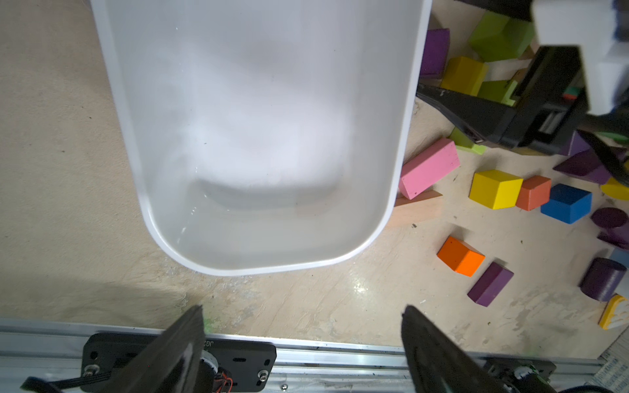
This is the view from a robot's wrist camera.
1. Does the right side of the frame lie nearer to the green cube located at (x=501, y=38) than the left side does?
yes
2. Suppose a grasp at the current spot misses the pink block located at (x=435, y=161). Seen from the camera, which side of the empty grasp is the pink block located at (x=435, y=161) on, right or left?
right
